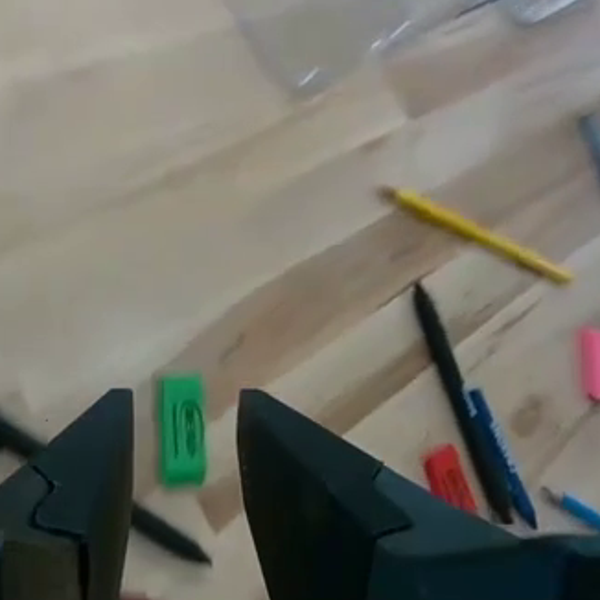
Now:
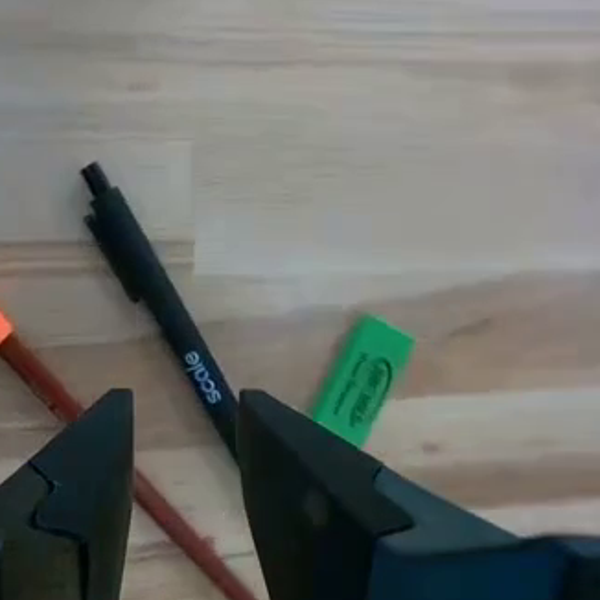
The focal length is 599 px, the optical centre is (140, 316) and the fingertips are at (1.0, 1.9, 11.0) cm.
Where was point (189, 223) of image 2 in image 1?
[11, 378]
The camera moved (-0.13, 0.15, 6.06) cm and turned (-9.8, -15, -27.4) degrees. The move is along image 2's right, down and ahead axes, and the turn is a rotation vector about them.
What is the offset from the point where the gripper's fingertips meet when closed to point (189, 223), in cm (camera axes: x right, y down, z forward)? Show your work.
Same point in image 1: (11, 378)
Lens distortion: small
Corrected for the turn = (11, 378) rotated by (9.8, 15, 27.4) degrees = (175, 250)
Disparity in y = 250 − 223 = 27 px
Pixels from centre = 250 − 316 = -66 px
Depth = (focal length × move down − pixels from centre × move ahead) / disparity = (599 × 0.15 − (-66) × 6.06) / 27 = (89.85 − (-399.96)) / 27 = 489.81 / 27 = 18.1 cm
Right of the camera = (x − centre x) × depth / focal length = (189 − 140) × 18.1 / 599 = 1.5 cm
Down from the camera = (y − centre y) × depth / focal length = (223 − 316) × 18.1 / 599 = -2.8 cm
Offset = (right, down, depth) − fingertips = (1.5, -2.8, 18.1) − (1.0, 1.9, 11.0) = (0.5, -4.7, 7.1) cm
Is that point where the fingertips would close? no
